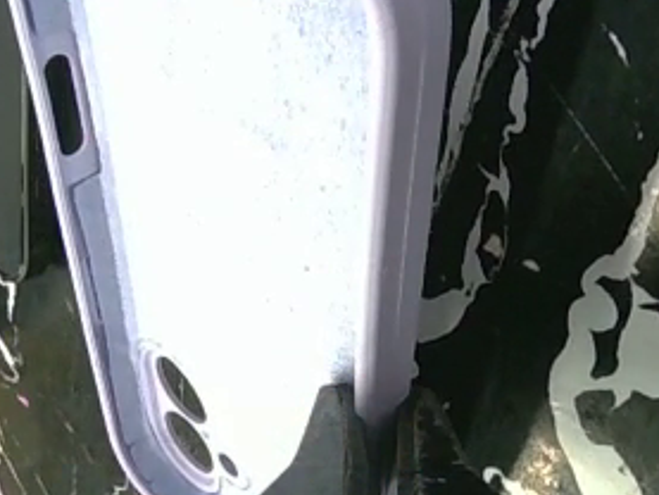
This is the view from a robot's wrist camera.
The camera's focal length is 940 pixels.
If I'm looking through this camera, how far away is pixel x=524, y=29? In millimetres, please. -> Somewhere near 132 millimetres.
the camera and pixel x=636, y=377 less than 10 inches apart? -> yes
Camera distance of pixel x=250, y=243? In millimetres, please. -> Roughly 150 millimetres from the viewpoint.
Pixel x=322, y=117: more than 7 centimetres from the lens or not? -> yes
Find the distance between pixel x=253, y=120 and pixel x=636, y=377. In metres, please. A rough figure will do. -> Straight line: 0.07 metres.
